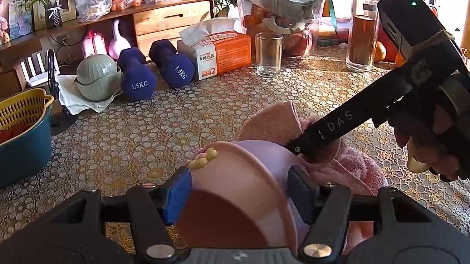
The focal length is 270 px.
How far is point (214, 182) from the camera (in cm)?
14.8
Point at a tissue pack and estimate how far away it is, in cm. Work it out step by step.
Position in the image: (223, 51)
Endpoints: (212, 34), (219, 74)
Size in pixels = √((219 − 212)² + (74 − 34)²) = 41 px
Real size ≈ 8.1 cm
Distance from the camera = focal length × real size ÷ size in pixels = 270 × 8.1 ÷ 41 = 53.3 cm
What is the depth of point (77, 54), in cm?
162.4
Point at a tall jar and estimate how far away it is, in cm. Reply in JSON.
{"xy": [364, 28], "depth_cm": 49.1}
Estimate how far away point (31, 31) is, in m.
1.384
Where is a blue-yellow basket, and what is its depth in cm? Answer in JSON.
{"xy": [22, 110], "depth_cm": 34.7}
